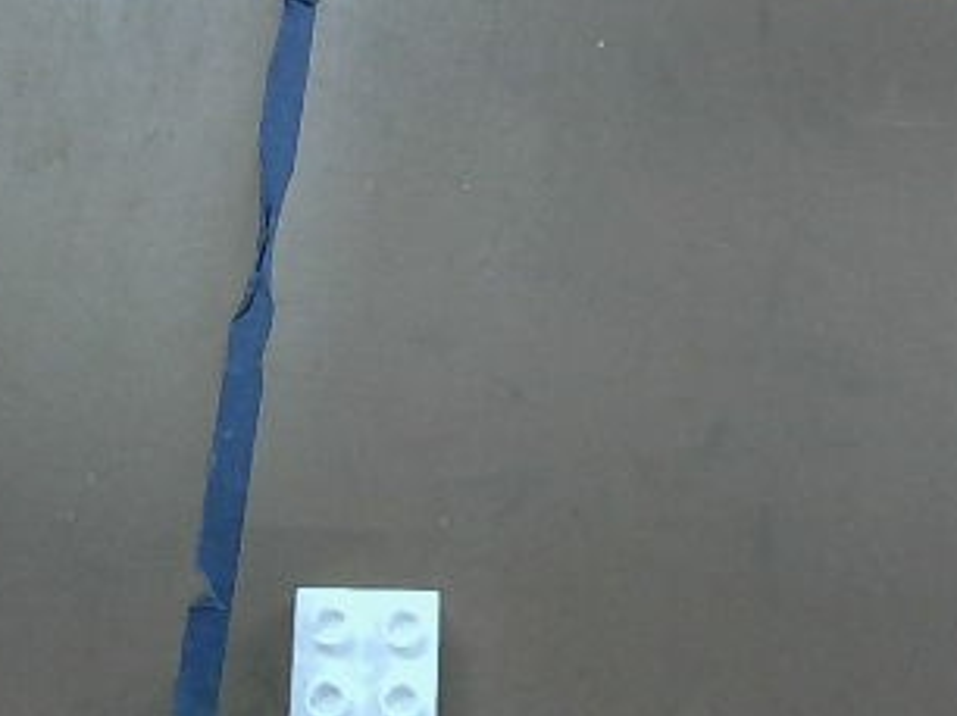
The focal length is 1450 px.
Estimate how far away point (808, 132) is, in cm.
36.5
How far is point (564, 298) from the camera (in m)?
0.355
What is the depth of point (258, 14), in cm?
37.3
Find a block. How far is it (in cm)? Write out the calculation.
Position in the image: (367, 645)
Edge pixels: (294, 662), (437, 667)
Apparent size = sqrt((437 - 294)**2 + (667 - 662)**2) = 143 px
Physical size ~ 3.1 cm
Distance from the camera = focal length * physical size / apparent size = 1450 * 3.1 / 143 = 31.4 cm
